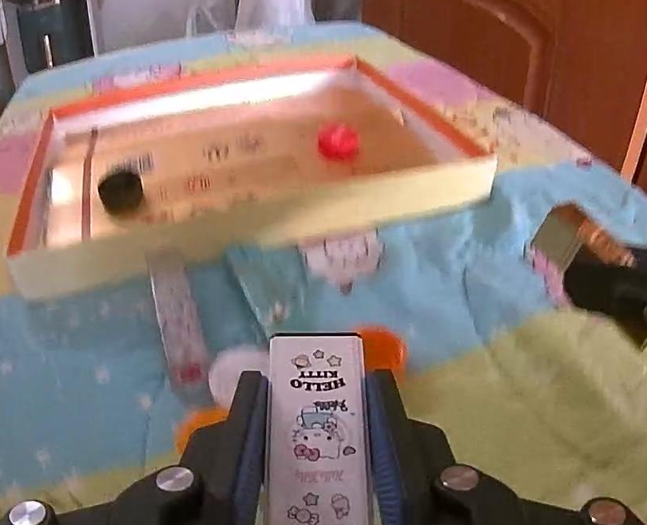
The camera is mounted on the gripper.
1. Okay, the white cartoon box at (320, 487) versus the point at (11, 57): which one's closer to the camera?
The white cartoon box at (320, 487).
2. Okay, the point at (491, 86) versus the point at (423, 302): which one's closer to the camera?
The point at (423, 302).
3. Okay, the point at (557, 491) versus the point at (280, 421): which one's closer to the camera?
The point at (280, 421).
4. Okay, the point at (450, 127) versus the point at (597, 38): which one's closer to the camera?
The point at (450, 127).
